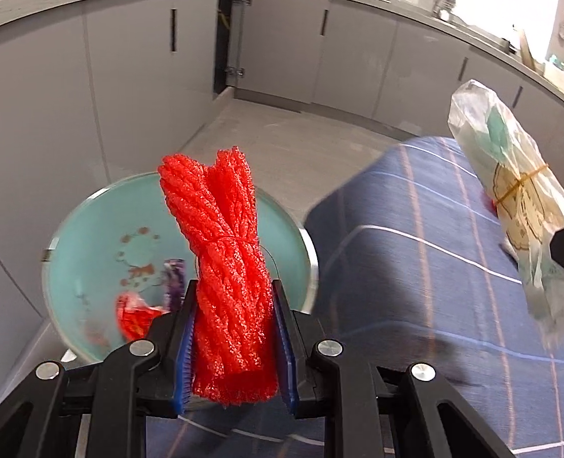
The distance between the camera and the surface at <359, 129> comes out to 1.8 m.
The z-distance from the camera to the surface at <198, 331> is 0.1 m.
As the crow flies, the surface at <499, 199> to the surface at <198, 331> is 0.2 m.
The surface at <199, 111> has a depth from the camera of 1.3 m.
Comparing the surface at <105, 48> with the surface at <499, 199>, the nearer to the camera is the surface at <499, 199>.
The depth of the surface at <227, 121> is 1.6 m.
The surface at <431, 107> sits 1.6 m from the camera.
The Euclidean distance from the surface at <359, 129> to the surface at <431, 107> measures 0.5 m.
